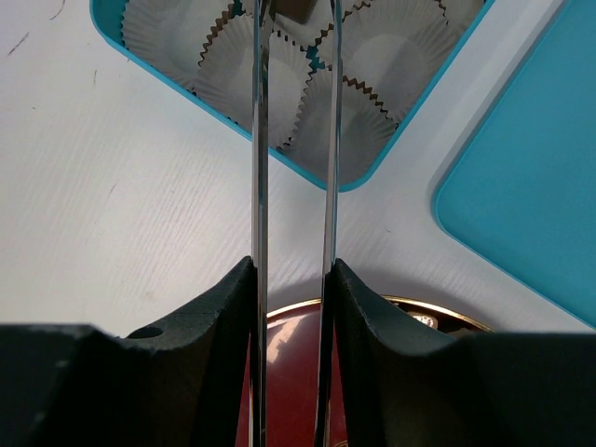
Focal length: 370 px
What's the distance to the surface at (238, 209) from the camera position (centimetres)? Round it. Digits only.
26
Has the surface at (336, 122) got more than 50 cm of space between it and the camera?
No.
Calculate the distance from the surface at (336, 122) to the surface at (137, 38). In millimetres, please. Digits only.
140
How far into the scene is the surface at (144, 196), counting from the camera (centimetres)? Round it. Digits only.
27
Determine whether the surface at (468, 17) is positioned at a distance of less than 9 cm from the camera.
No.
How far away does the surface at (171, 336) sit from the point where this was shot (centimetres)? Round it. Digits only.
7
